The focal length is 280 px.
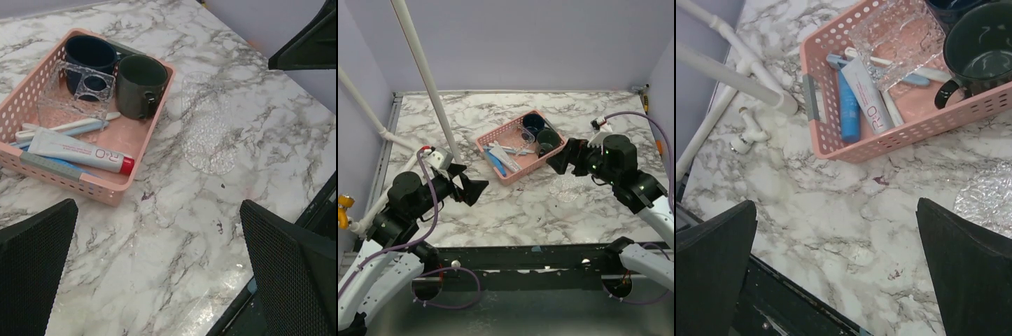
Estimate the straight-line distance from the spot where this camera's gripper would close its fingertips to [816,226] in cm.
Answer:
32.4

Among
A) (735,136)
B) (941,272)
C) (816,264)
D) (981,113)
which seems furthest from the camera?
(735,136)

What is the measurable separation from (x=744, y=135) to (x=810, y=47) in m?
0.235

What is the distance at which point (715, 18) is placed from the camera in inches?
26.80

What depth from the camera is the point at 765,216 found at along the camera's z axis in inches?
20.83

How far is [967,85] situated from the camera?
0.944ft

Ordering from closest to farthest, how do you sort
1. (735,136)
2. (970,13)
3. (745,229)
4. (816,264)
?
(745,229) → (970,13) → (816,264) → (735,136)

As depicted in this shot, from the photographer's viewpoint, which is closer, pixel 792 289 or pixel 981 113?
pixel 981 113

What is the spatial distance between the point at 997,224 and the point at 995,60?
0.205 m

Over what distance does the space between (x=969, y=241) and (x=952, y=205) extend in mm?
285

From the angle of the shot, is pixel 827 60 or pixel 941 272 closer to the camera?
pixel 941 272

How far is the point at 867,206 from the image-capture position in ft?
1.367

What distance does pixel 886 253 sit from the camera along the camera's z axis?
15.26 inches

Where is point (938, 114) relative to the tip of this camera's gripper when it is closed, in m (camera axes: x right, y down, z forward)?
(0.108, -0.079, 0.151)

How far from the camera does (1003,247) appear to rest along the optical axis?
80 millimetres

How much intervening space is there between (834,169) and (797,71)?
23.3 cm

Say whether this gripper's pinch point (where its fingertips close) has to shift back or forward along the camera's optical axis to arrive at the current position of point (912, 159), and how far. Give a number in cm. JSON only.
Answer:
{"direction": "forward", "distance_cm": 24.4}

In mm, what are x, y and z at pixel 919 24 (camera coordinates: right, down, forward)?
(92, -175, 332)

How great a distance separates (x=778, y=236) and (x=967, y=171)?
342 millimetres

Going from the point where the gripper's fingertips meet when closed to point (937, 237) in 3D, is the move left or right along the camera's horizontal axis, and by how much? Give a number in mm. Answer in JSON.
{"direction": "right", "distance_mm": 44}

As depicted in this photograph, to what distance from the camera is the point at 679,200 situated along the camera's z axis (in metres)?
0.731

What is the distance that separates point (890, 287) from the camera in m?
0.375

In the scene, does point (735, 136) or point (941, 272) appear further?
point (735, 136)

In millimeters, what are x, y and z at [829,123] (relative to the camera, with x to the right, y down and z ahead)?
(-23, -68, 418)

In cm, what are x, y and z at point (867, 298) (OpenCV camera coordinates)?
(3.4, 18.7, 39.0)

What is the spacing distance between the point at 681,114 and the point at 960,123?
2.267ft

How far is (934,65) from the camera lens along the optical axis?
0.389m
